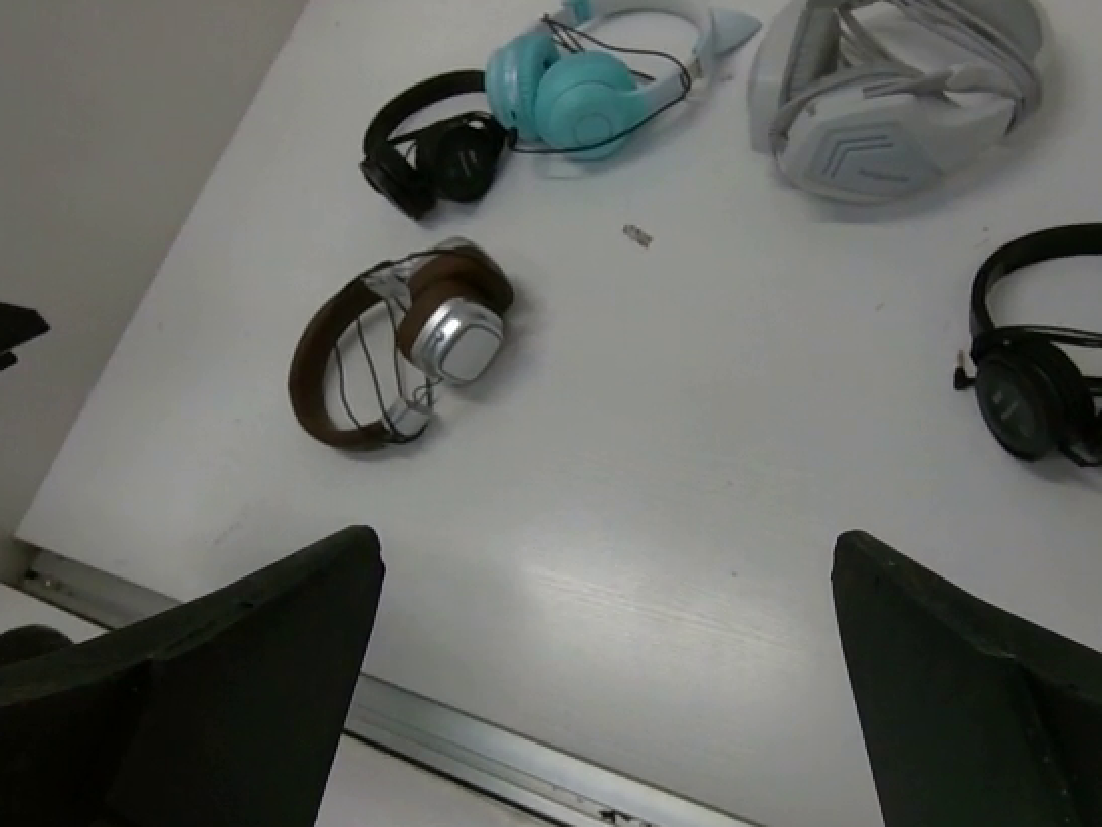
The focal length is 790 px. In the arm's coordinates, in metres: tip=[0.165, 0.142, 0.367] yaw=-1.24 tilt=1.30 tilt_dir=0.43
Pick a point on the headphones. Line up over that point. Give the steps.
Headphones: pixel (1032, 395)
Spot straight below the gripper: (839, 710)
Offset right in the image ≈ 0.126 m
Offset up in the image ≈ 0.155 m
Image right, in the arm's axes = (cos(yaw), sin(yaw)) = (cos(-1.24), sin(-1.24)) = (0.325, -0.946)
Image up, in the arm's axes = (-sin(yaw), cos(yaw)) = (0.946, 0.325)
Move = offset right · image right + offset up · image up = 0.126 · (0.325, -0.946) + 0.155 · (0.946, 0.325) = (0.188, -0.069) m
Target = tip + move = (0.165, 0.142) + (0.188, -0.069) = (0.353, 0.073) m
Distance to move = √(0.188² + (-0.069)²) = 0.200 m
Lined up already (within 0.02 m)? 0.200 ≥ 0.02, so no
